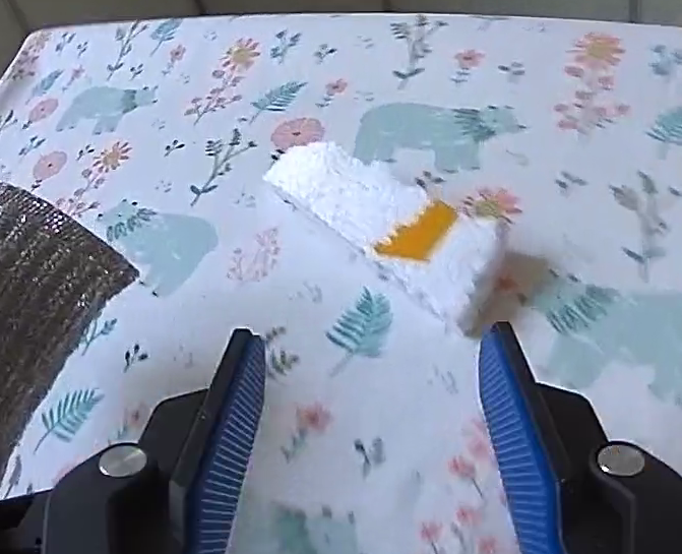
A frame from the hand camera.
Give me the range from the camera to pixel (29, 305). About 16.2 cm.
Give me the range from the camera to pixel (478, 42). About 25.3 cm.
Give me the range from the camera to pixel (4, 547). About 7.1 cm.
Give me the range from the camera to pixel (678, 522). About 6.6 cm.
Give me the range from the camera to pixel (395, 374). About 18.4 cm.
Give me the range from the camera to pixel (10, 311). About 15.8 cm.
